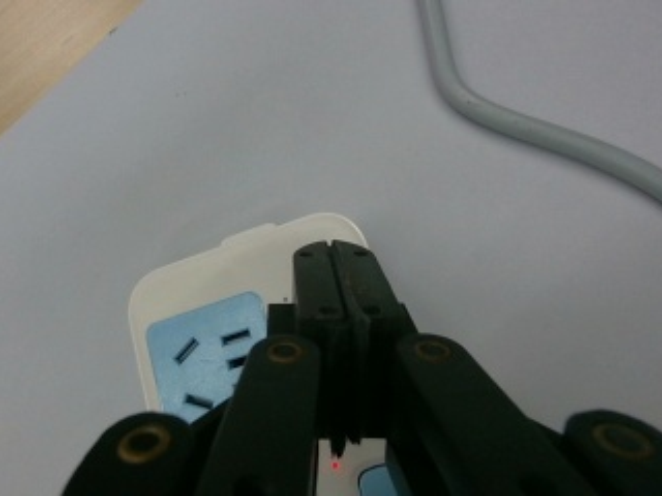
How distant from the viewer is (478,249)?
0.483ft

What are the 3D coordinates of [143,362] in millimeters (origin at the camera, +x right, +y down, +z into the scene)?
(-52, 32, 120)

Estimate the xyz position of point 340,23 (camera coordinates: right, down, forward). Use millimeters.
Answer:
(3, -84, 169)

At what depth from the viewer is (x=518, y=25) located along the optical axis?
0.534 ft

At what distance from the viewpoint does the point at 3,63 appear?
8.18 inches

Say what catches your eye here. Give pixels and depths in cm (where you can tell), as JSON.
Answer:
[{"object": "white power strip", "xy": [197, 300], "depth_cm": 12.2}, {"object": "small red light", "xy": [334, 466]}]

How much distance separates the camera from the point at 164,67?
174 mm

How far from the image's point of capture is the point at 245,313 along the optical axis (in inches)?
4.70

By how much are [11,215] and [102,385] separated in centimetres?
8.0

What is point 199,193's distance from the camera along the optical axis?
161 mm

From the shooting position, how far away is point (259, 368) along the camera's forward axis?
6.7 centimetres

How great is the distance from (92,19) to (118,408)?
0.18m

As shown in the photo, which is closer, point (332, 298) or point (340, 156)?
point (332, 298)

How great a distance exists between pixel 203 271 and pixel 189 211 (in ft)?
0.15

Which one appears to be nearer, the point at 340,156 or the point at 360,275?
the point at 360,275

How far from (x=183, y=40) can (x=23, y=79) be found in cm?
9.4

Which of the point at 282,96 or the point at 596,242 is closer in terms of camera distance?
the point at 596,242

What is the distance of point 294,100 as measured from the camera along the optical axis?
0.17 m
